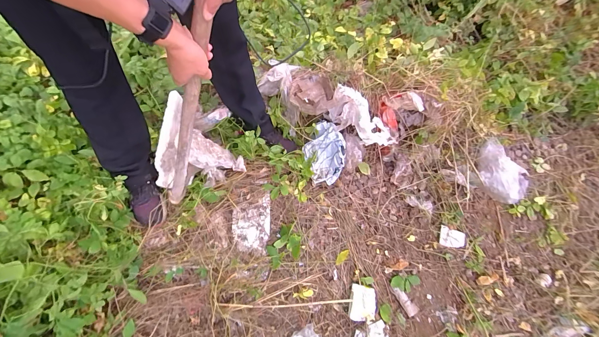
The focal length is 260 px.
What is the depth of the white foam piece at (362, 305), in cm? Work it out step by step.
Endpoints: (361, 285), (361, 321)
Physical size ≈ 11.5 cm
Apparent size = 321 − 285 = 36 px
Distance from the camera = focal length × physical size ÷ apparent size = 260 × 11.5 ÷ 36 = 83.1 cm
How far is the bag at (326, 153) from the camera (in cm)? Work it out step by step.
Endpoints: (324, 120), (322, 182)
Physical size ≈ 21.5 cm
Apparent size = √((324 − 322)² + (182 − 120)²) = 62 px
Distance from the camera = focal length × physical size ÷ apparent size = 260 × 21.5 ÷ 62 = 90.2 cm
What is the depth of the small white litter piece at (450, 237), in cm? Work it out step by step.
Endpoints: (439, 236), (465, 236)
Physical size ≈ 9.3 cm
Apparent size = 465 − 439 = 26 px
Distance from the camera = focal length × physical size ÷ apparent size = 260 × 9.3 ÷ 26 = 93.0 cm
